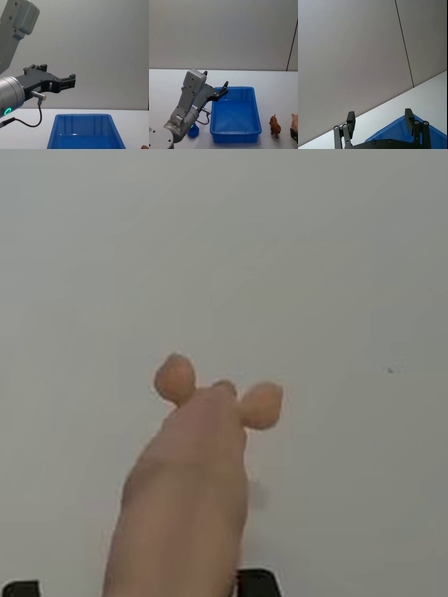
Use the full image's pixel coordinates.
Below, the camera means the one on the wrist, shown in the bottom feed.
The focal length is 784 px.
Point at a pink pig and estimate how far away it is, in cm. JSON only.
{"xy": [177, 524], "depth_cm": 16.9}
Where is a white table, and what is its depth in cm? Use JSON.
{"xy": [439, 225], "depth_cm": 29.5}
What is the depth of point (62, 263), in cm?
27.0
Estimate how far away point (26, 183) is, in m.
0.292
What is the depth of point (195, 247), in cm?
28.0
